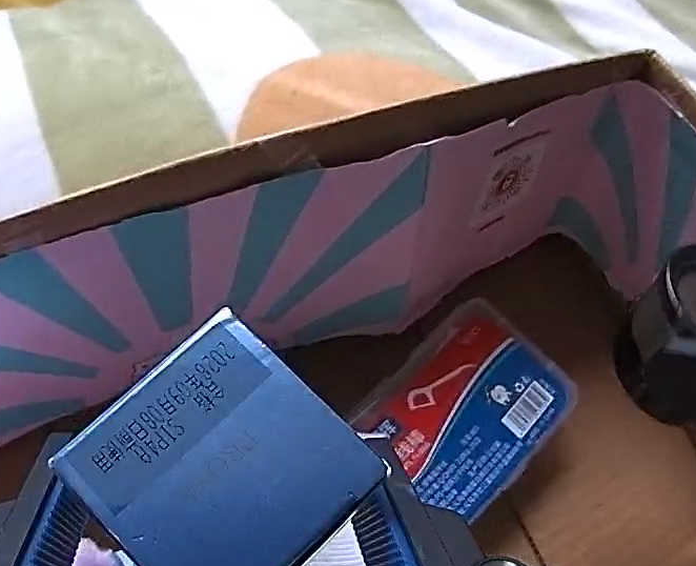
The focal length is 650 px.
depth of the surface at 661,533: 21 cm.
the surface at 608,388–the surface at 334,202 distance: 14 cm.
the surface at 281,512 camera range: 9 cm.
shallower of the surface at 331,148 and the surface at 608,388: The surface at 331,148.
